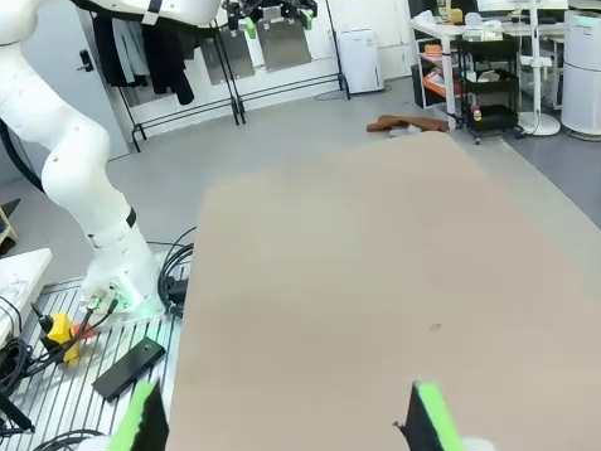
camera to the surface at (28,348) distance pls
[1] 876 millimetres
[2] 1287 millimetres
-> [1]
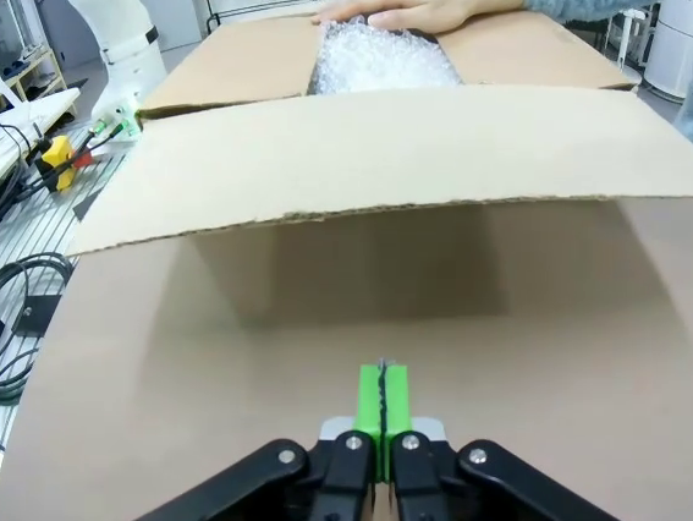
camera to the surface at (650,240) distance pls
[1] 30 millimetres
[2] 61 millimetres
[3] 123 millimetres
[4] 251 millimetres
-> [4]
